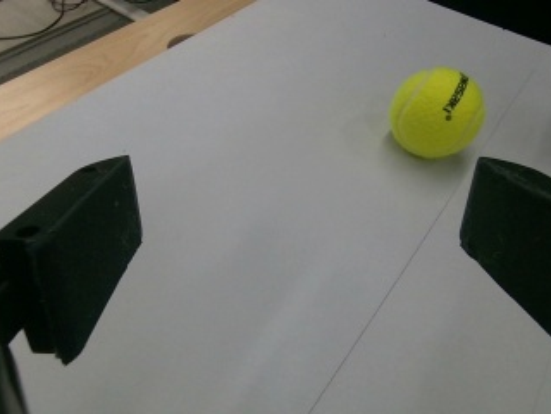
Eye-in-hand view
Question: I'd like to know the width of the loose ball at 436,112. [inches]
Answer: About 2.6 in across.

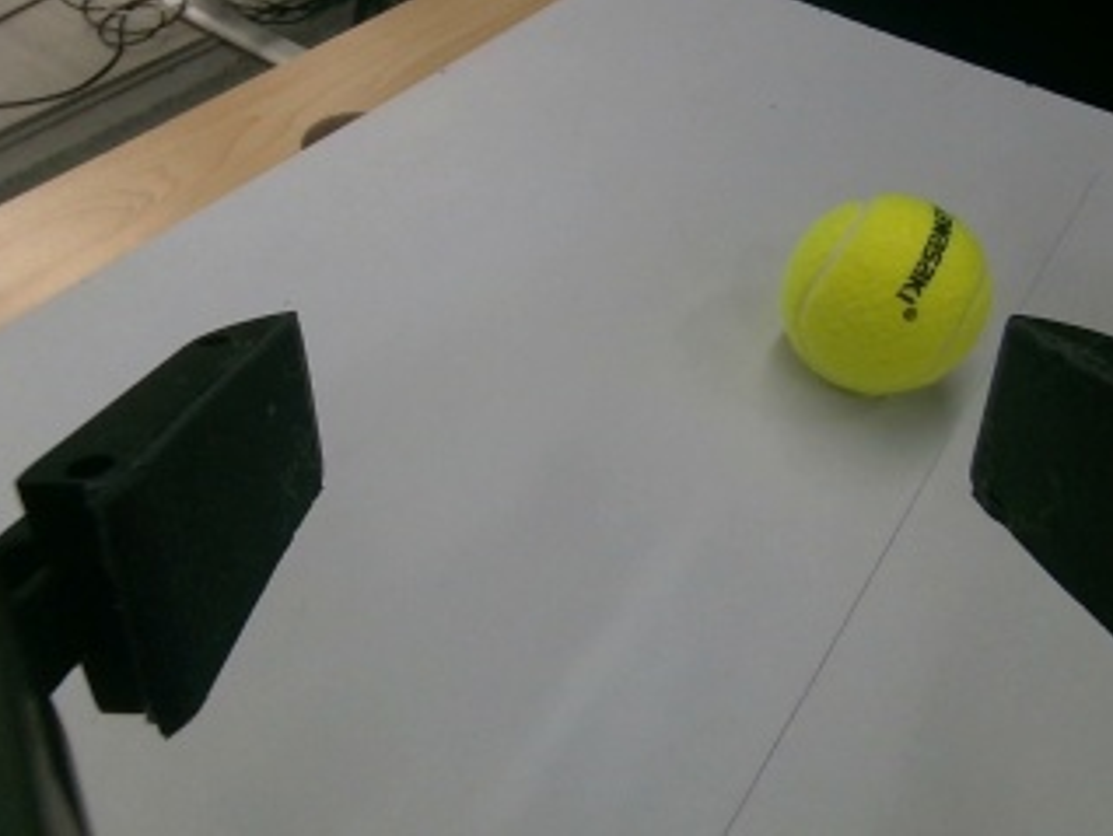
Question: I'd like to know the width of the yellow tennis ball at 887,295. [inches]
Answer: About 2.5 in across.

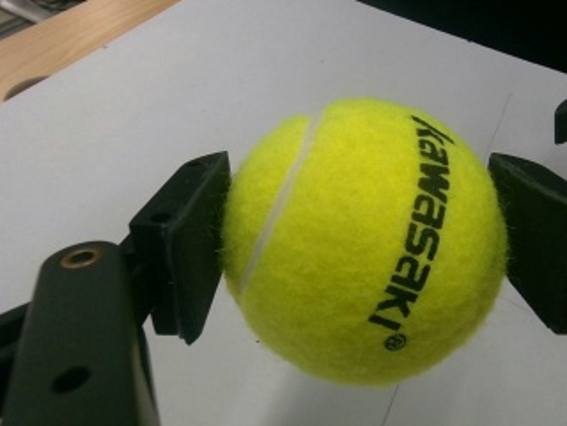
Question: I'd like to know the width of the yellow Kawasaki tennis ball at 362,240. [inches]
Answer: About 2.5 in across.

